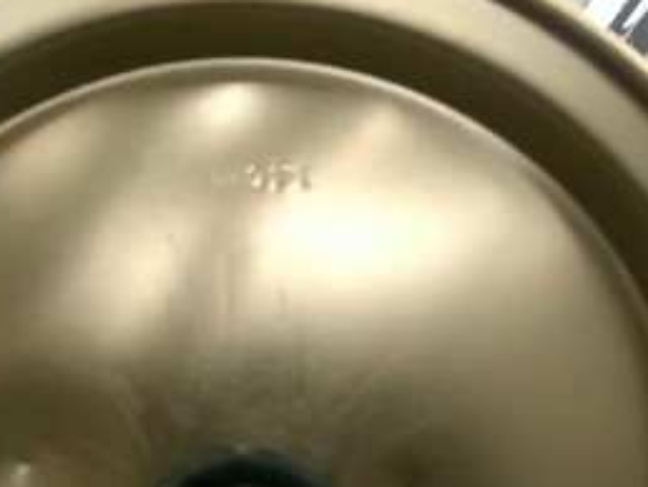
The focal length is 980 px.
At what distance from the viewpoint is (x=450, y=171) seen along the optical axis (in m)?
0.141

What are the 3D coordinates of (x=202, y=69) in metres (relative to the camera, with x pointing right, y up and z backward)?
(-0.017, 0.024, -0.141)

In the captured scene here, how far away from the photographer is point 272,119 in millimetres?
140

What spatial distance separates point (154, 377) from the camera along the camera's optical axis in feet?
0.449

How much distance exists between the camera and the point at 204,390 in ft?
0.450

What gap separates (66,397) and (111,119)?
40 millimetres

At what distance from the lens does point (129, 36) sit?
0.136 m

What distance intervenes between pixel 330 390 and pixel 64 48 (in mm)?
59

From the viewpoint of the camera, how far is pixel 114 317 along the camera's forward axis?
13.7 cm

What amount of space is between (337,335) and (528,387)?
2.9 cm

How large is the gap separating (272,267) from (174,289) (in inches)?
0.55

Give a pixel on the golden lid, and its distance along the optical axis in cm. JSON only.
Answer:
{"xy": [254, 239], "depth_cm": 13.9}

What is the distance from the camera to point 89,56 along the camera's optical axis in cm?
13.7

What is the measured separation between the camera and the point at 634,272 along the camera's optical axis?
0.461ft

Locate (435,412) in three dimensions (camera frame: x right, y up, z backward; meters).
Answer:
(0.016, -0.024, -0.138)
